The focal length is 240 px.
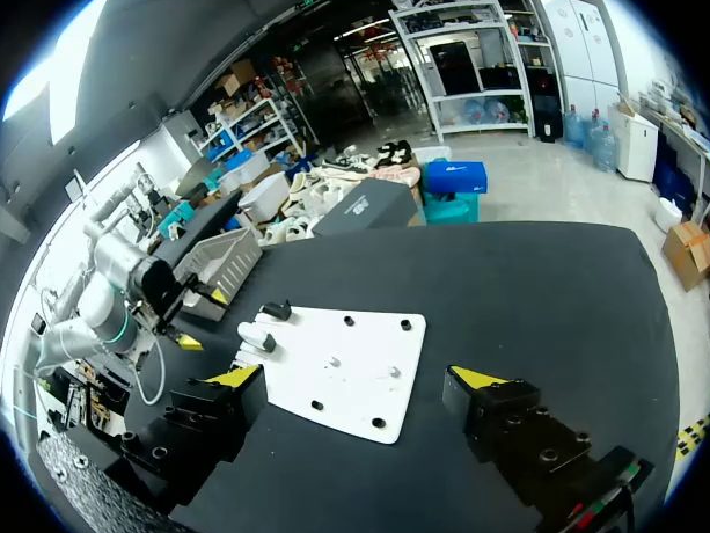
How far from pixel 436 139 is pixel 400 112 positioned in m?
1.24

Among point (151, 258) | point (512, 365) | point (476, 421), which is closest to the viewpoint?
point (476, 421)

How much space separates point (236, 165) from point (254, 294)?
2629 mm

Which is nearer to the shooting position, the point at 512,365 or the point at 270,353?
the point at 512,365

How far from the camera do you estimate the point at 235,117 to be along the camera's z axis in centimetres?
303.8

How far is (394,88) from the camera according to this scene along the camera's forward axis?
317.7 cm

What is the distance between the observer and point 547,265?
10.25 inches

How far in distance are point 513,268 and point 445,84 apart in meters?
2.80

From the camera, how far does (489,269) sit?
0.988 feet

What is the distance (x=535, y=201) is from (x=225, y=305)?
73.99 inches

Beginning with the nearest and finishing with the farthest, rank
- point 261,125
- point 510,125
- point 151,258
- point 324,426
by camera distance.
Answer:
point 324,426, point 151,258, point 510,125, point 261,125

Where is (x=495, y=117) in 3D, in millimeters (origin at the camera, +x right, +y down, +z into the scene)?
(1626, -1774, 2129)

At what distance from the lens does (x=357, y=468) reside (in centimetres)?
19.2

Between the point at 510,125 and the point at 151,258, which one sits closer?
the point at 151,258

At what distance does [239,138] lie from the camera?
3.47m

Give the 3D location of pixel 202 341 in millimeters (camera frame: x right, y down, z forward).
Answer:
(-347, 165, 457)

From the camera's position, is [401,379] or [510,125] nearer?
[401,379]

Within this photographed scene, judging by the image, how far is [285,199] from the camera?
1862 millimetres

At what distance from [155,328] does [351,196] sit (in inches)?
29.54

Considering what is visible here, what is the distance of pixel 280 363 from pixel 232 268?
297 mm

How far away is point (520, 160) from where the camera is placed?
1.75 m

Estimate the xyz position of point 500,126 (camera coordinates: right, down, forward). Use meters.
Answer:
(1.675, -1.647, 2.124)

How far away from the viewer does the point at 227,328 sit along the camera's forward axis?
447 mm
